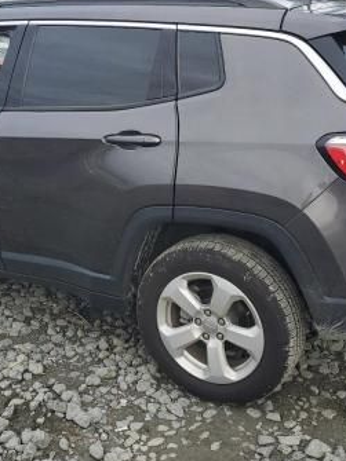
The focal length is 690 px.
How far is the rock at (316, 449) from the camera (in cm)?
278.7
